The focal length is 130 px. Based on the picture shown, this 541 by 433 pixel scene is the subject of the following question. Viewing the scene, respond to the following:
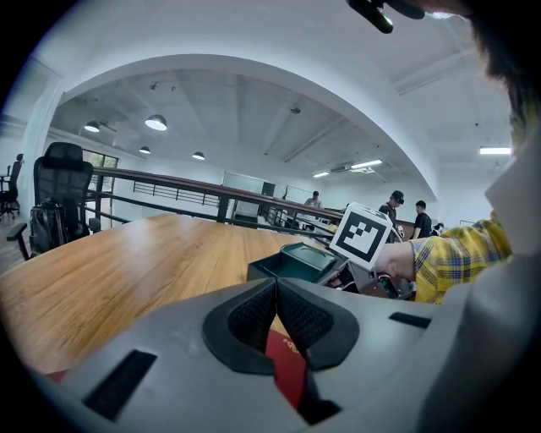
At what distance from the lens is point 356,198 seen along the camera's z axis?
4856 millimetres

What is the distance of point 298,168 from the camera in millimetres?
5855

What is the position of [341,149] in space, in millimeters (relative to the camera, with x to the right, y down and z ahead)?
(2362, -2337, 3789)

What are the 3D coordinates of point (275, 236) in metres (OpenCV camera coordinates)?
(0.017, 0.118, 0.768)

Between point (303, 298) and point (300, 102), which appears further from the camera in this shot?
point (300, 102)

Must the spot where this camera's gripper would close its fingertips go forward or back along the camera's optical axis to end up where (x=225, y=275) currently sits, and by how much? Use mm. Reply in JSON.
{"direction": "forward", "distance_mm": 180}

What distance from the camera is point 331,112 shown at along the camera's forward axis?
2.396 m

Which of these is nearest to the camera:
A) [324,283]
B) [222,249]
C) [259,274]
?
[324,283]

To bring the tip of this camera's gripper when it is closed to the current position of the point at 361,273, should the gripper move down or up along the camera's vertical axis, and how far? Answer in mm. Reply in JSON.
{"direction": "down", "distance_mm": 22}

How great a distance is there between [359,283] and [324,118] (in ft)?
12.837

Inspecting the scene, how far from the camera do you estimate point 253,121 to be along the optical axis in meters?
3.601

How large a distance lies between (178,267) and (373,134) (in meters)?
2.164

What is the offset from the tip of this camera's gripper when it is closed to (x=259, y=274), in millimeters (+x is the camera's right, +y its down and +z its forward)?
(-35, 65, 139)

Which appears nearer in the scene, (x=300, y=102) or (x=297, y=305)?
(x=297, y=305)

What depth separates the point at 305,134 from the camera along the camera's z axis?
144.48 inches

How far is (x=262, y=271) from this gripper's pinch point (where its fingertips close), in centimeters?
22.3

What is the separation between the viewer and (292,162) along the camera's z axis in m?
5.656

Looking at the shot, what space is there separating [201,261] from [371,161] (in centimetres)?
462.8

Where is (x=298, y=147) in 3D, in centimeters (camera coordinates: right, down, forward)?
(101.5, -276.5, 466.1)

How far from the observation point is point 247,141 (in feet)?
16.384

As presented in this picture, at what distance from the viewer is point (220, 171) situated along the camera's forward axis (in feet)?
16.808

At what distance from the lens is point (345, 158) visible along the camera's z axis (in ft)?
14.060

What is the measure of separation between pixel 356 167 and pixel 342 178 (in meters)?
1.841

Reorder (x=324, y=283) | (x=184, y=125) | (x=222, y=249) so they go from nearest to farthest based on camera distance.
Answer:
(x=324, y=283)
(x=222, y=249)
(x=184, y=125)

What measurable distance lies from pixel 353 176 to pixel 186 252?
6416 millimetres

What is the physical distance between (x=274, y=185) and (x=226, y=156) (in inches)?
96.83
